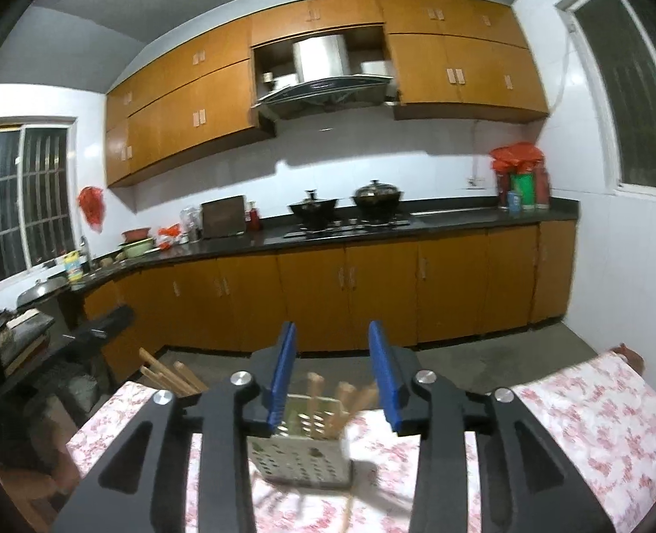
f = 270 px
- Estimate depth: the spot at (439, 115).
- 1.532 m
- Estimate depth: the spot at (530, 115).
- 1.243 m
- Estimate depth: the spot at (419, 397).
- 0.075 m
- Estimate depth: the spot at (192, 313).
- 1.642 m
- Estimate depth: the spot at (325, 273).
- 1.431 m
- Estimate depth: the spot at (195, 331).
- 1.683 m
